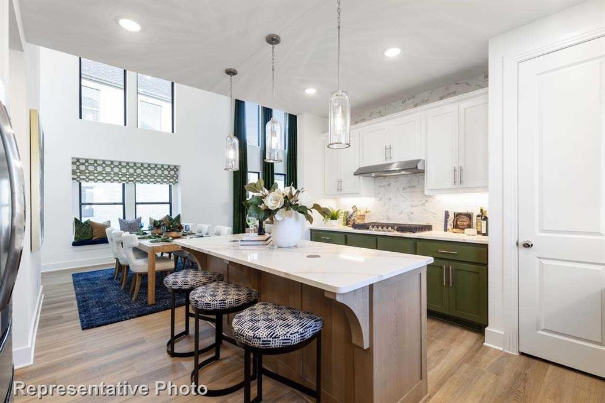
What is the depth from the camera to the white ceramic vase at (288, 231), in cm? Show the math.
Opposite edges: (288, 210), (288, 247)
True size across the line of sight ≈ 27.0 cm
Apparent size = 247 − 210 = 37 px
Focal length ≈ 290 px
Depth = focal length × true size / apparent size = 290 × 27.0 / 37 = 211.6 cm
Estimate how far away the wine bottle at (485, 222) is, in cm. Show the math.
Opposite edges: (484, 210), (484, 235)
True size across the line of sight ≈ 26.4 cm
Apparent size = 235 − 210 = 25 px
Depth = focal length × true size / apparent size = 290 × 26.4 / 25 = 306.2 cm
